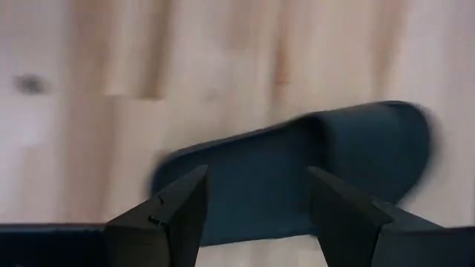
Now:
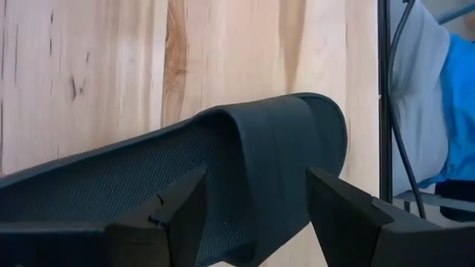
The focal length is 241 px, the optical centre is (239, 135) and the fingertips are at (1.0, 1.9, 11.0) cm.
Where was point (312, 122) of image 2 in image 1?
[399, 129]
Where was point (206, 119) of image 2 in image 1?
[300, 122]
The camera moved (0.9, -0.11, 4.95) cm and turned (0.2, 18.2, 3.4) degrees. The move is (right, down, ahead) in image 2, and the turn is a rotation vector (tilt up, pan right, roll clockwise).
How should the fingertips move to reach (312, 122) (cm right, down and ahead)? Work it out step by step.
Match in image 1: (399, 129)
Lens distortion: small
Corrected for the turn = (399, 129) rotated by (-0.2, -18.2, -3.4) degrees = (305, 124)
Parallax in x = 305 - 312 = -7 px, too small to triangulate
Estimated depth ≈ 19.5 cm
Right of the camera = (x - centre x) * depth / focal length = (312 - 239) * 19.5 / 241 = 5.9 cm
Down from the camera = (y - centre y) * depth / focal length = (122 - 135) * 19.5 / 241 = -1.1 cm
Offset = (right, down, depth) - fingertips = (5.9, -1.1, 19.5) - (1.0, 1.9, 11.0) = (4.9, -3.0, 8.5) cm
Between the fingers? no
